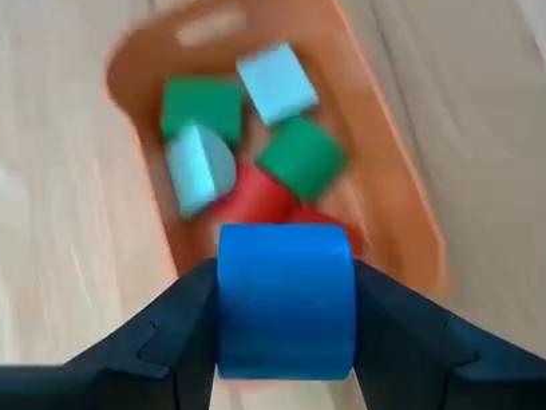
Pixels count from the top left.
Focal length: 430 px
<question>By what amount is the point at [14, 129] deeper than the blue block at [285, 299]?</question>
<answer>About 160 millimeters further away.</answer>
<question>Would you say the point at [483, 326] lies more than 90 millimeters from where the camera is?</question>
<answer>Yes.</answer>
<question>Please tell me the depth of the point at [489, 211] as seen from the camera.</question>
<answer>It's 212 millimeters away.</answer>
<question>Where along the depth axis is the point at [14, 14], counting from the camera?</question>
<answer>Looks like 266 millimeters.</answer>
<question>What depth would a depth sensor at the camera report for the point at [74, 106]?</question>
<answer>It's 248 millimeters away.</answer>
